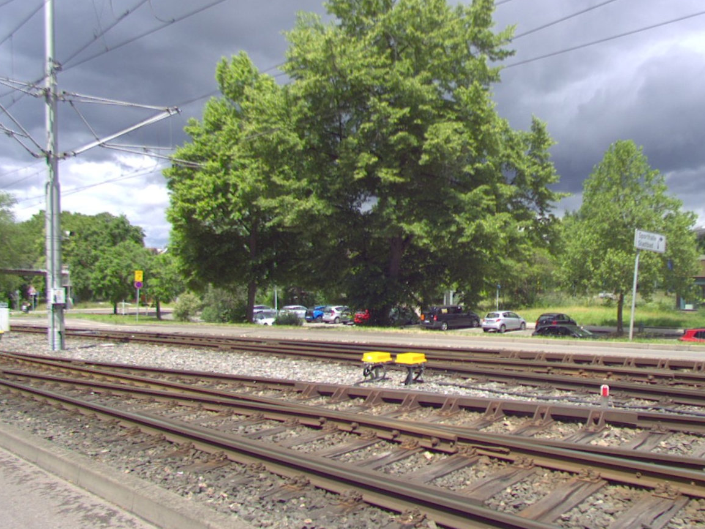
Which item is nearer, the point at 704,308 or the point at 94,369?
the point at 94,369

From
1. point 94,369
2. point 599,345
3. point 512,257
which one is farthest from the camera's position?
point 512,257

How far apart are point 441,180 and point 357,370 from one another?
14.4 meters

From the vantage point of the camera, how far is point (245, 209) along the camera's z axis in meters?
29.5

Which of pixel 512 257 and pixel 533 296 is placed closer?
pixel 512 257

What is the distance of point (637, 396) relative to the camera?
748 centimetres

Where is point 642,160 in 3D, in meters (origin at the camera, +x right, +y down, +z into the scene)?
(17.34, -6.07, 35.15)

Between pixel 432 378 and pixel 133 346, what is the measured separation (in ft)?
41.4

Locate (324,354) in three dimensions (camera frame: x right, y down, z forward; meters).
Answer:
(-0.64, 2.05, 14.28)

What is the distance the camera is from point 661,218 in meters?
35.5

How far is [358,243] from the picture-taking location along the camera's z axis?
27.7 m

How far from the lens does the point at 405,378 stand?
10.2 meters

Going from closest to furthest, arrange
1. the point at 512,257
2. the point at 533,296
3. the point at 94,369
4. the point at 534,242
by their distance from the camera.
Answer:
1. the point at 94,369
2. the point at 512,257
3. the point at 534,242
4. the point at 533,296

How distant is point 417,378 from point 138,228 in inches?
3017

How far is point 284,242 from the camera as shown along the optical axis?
35.1m

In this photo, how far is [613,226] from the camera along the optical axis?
35.6 m

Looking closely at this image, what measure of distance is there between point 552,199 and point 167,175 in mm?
18731

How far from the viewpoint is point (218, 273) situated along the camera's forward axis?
1346 inches

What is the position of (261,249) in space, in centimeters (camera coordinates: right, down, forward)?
(-484, -75, 3366)

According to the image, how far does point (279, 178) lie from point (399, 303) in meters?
6.86

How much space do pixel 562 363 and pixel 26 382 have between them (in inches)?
391

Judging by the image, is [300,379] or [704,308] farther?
[704,308]

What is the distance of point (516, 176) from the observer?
89.0 ft
